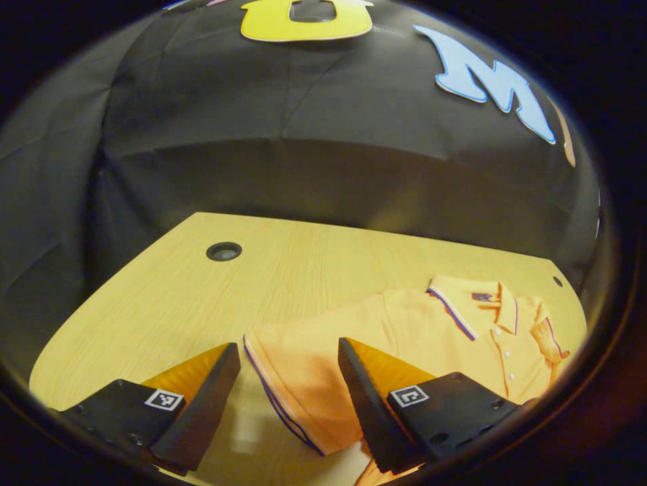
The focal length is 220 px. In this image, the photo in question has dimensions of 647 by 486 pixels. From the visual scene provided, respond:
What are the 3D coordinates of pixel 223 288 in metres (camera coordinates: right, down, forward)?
(-0.120, 0.063, 0.235)

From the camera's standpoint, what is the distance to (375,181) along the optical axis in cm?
38.3

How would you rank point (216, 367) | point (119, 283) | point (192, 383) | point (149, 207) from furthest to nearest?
point (149, 207), point (119, 283), point (216, 367), point (192, 383)

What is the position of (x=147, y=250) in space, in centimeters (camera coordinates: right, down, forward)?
(-28.9, 1.2, 27.0)

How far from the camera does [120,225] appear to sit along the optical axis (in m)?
0.458

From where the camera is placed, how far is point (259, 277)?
26.8cm

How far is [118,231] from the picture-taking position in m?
0.467

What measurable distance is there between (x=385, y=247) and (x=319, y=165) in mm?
206

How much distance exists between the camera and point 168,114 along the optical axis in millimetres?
320

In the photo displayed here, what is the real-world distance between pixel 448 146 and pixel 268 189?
1.249 feet

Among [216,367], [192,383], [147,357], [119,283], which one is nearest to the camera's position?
[192,383]

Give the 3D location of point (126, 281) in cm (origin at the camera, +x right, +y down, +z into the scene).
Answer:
(-26.3, 5.8, 19.6)

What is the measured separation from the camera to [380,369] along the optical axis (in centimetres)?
10.0

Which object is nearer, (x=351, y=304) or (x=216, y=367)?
(x=216, y=367)

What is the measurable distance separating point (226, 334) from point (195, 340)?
3.2 cm

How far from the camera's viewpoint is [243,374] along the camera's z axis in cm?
14.2

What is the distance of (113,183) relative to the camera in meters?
0.392

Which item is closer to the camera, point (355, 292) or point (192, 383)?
point (192, 383)

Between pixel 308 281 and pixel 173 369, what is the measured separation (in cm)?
20.5

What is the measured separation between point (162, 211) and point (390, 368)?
59.2 cm

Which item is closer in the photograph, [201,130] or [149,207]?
[201,130]

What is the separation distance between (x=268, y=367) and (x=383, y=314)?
0.141m

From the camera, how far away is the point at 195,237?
1.089 ft
